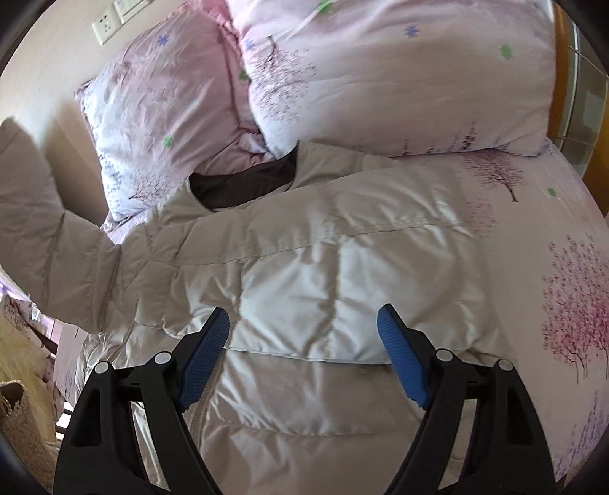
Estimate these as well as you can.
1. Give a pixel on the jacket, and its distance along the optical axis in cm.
(343,289), 16.5 centimetres
